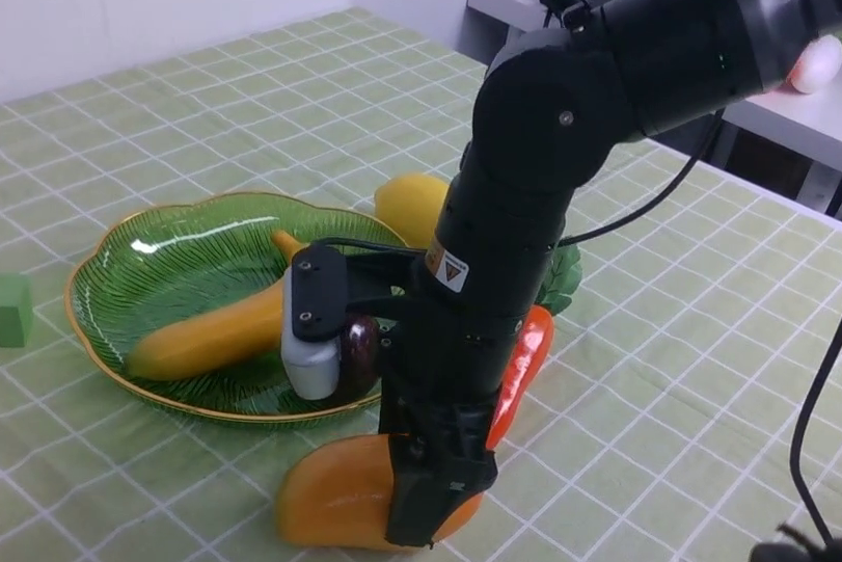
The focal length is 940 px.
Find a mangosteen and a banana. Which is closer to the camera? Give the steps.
Mangosteen: pixel (360, 351), depth ≈ 44.6 cm
Banana: pixel (210, 335), depth ≈ 58.1 cm
Comparison: 44.6 < 58.1
Closer to the camera: mangosteen
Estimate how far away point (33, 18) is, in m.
0.797
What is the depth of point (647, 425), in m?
0.622
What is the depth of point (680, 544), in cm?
54.9
